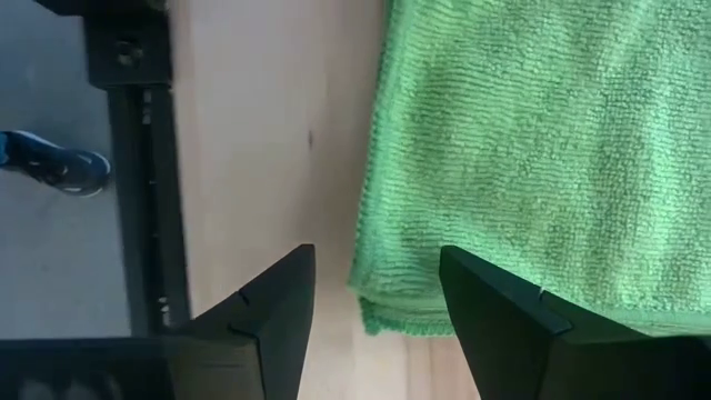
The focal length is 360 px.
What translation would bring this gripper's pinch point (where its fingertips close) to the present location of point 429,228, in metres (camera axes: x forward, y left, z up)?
(0.005, -0.014, 0.009)

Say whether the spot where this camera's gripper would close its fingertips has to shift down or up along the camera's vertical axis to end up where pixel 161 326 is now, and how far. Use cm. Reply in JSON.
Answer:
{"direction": "down", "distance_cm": 2.3}

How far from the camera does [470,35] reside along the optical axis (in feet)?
0.37

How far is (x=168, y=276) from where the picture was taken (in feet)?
0.38

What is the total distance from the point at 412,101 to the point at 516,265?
0.06 metres

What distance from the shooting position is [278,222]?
0.12 metres

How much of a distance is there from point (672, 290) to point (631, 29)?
0.294ft

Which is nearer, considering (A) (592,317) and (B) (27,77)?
(A) (592,317)

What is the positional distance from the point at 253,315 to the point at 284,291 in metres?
0.01

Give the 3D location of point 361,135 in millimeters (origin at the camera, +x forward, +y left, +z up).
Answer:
(118, -3, 21)

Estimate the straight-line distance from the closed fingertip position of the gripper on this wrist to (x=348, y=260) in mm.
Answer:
17

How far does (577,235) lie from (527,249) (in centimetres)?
1.8

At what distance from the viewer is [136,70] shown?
10.9 centimetres

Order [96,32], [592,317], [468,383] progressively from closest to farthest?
1. [592,317]
2. [96,32]
3. [468,383]

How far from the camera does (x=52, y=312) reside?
0.371ft

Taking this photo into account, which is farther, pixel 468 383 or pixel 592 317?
pixel 468 383

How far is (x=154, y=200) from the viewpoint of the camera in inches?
4.49

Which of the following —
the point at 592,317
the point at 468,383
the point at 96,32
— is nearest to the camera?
the point at 592,317

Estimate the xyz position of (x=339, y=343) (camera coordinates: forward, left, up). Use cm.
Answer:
(12.2, 0.5, -4.9)

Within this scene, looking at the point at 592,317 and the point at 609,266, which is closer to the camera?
the point at 592,317

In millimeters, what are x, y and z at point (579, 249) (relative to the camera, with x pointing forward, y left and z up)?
(120, -76, -17)

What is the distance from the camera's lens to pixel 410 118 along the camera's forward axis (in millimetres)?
113

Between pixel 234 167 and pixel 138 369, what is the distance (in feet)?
0.28

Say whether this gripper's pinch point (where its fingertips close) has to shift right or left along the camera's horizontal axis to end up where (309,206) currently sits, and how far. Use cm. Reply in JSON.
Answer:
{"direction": "left", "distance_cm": 2.5}

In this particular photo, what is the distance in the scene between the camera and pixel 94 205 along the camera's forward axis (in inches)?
4.42

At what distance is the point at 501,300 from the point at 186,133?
0.332ft

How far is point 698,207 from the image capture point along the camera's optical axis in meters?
0.12
